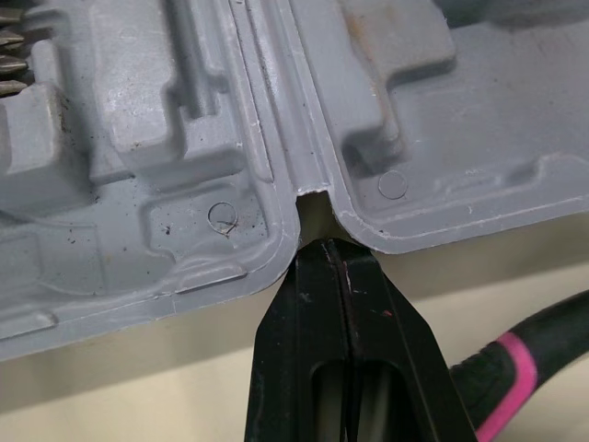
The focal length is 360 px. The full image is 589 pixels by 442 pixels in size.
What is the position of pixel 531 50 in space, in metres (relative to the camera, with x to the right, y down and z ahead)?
(0.071, -0.053, 0.109)

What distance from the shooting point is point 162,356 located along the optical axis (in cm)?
9.7

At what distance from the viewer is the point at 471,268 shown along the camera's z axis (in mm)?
99

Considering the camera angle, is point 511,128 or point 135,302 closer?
point 135,302

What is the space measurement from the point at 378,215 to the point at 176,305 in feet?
0.167

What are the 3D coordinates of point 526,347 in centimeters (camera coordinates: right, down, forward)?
(5.7, 3.1, 8.8)

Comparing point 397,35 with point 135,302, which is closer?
point 135,302

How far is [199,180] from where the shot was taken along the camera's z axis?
0.101 metres

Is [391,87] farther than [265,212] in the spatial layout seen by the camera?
Yes

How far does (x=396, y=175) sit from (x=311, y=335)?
0.187ft

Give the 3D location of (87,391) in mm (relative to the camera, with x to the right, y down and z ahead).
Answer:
(-56, 45, 97)

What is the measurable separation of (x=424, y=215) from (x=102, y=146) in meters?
0.090

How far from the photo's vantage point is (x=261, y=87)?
8.8 cm

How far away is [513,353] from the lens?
8.8 cm

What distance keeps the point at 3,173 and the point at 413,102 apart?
112 mm

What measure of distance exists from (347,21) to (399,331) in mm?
83

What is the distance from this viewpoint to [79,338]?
0.079m

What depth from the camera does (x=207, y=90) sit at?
0.098 metres

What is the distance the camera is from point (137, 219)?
10.4 cm

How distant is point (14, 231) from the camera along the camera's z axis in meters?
0.103
